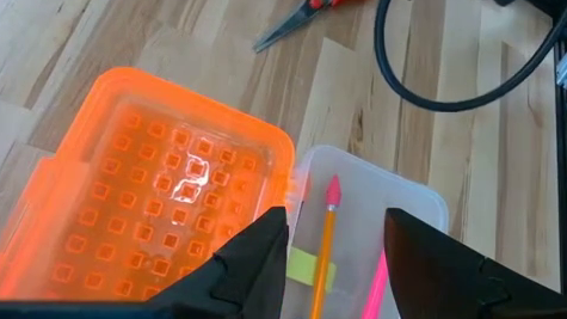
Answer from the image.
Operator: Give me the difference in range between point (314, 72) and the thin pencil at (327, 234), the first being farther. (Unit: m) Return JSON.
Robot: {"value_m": 0.053}
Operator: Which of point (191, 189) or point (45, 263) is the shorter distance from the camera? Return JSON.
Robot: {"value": "point (45, 263)"}
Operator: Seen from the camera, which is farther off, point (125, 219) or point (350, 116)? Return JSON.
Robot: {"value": "point (350, 116)"}
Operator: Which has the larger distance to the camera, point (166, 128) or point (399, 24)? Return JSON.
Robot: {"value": "point (399, 24)"}
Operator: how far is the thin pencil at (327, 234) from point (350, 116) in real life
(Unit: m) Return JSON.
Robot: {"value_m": 0.112}
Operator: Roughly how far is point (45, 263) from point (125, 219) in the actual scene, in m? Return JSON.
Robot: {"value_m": 0.048}
